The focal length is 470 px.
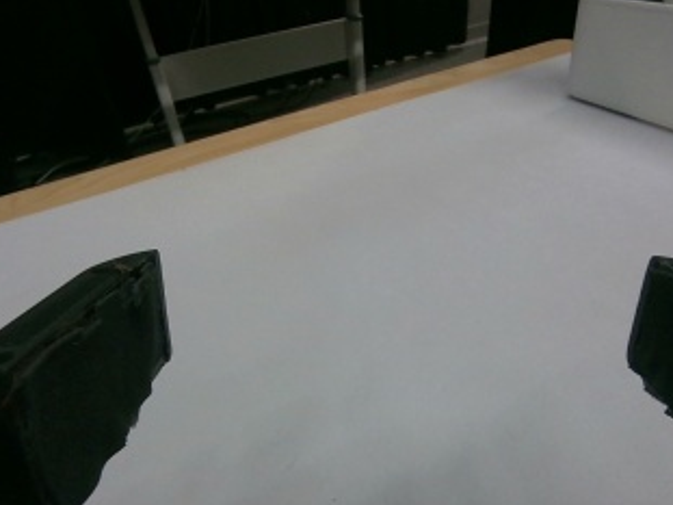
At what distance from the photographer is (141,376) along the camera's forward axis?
3.15 inches

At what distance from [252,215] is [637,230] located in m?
0.260

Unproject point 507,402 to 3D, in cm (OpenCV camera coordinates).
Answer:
(7.7, 6.7, 20.8)

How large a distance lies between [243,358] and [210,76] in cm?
164.3

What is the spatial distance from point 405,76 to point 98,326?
2480mm

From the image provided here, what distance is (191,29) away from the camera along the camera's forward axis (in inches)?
69.06

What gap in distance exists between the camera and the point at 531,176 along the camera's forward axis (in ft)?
1.163

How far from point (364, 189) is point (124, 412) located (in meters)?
0.298

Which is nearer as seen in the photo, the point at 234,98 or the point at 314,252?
the point at 314,252

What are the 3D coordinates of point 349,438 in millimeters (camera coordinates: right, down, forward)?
(6, 80, 202)

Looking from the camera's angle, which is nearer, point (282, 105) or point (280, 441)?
point (280, 441)

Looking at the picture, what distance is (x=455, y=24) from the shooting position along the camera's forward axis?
2.602 meters

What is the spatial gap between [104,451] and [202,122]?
86.46 inches

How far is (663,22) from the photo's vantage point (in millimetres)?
360

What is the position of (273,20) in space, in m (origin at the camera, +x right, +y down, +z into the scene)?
(-0.248, -0.920, 1.876)

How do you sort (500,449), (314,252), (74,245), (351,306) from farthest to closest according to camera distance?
(74,245) > (314,252) > (351,306) > (500,449)

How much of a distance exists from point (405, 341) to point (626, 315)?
0.386 feet

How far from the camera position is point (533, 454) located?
0.188 meters

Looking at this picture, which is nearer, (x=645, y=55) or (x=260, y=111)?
(x=645, y=55)

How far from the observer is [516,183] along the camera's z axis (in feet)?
1.146

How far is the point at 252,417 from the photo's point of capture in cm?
21.5

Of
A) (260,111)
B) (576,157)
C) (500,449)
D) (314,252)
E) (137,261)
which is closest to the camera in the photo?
(137,261)

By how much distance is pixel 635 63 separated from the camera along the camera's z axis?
1.282 ft
